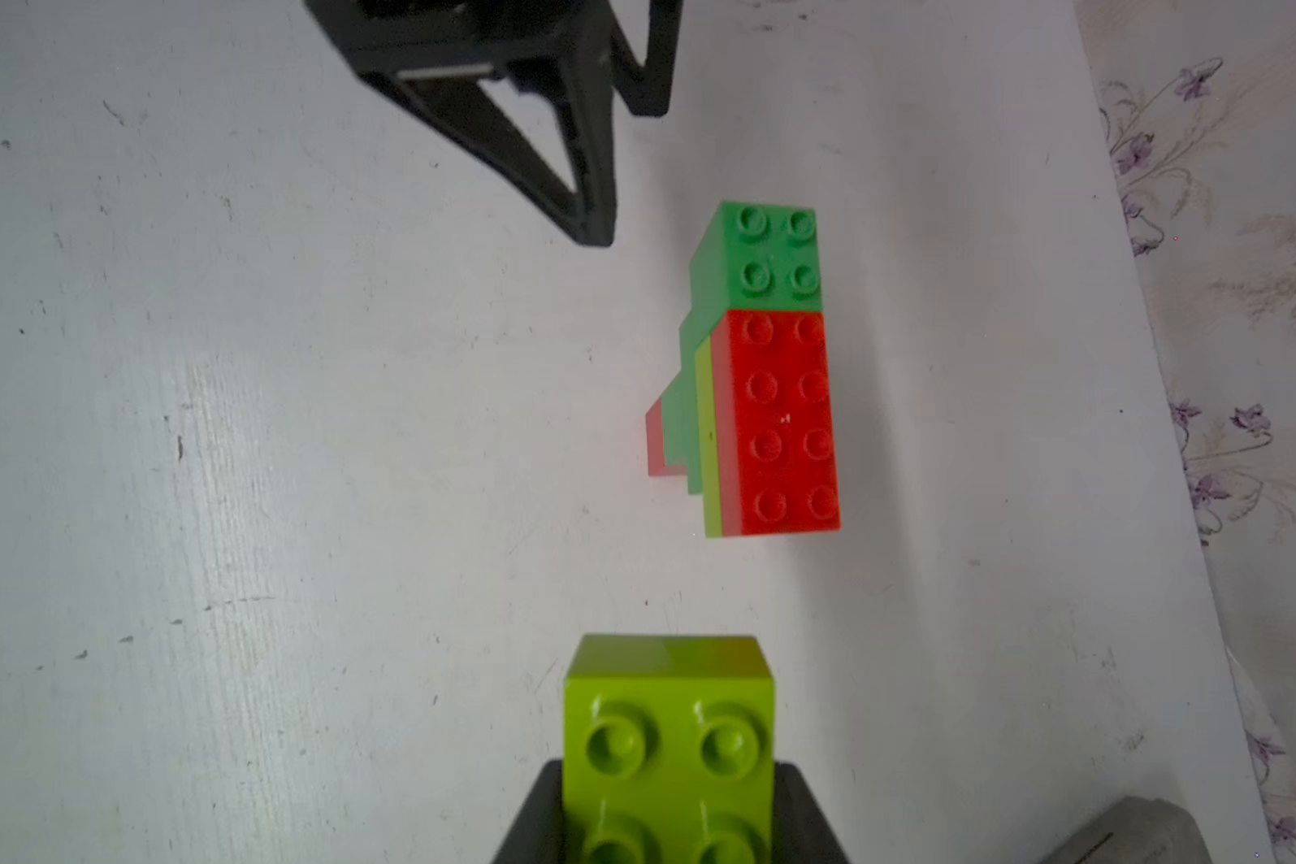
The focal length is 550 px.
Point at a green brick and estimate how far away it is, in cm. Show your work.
Location: (670, 702)
Endpoints: (564, 805), (771, 807)
Apparent span = sqrt((771 - 564)**2 + (807 - 805)**2) = 207 px
Real span ~ 3.1 cm
Distance = focal length * real span / apparent span = 550 * 3.1 / 207 = 8.2 cm
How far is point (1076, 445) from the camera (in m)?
0.365
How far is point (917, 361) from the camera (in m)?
0.341
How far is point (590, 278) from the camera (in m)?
0.296
